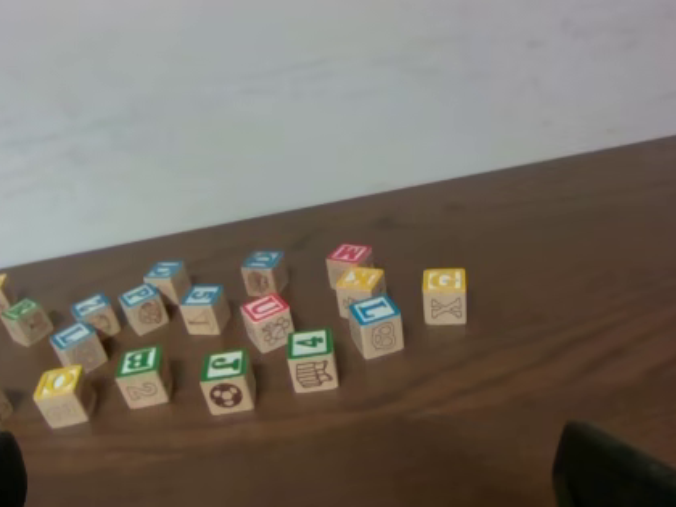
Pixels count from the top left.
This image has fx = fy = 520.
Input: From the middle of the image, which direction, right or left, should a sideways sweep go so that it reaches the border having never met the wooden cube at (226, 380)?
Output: right
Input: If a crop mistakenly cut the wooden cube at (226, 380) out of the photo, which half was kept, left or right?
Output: right
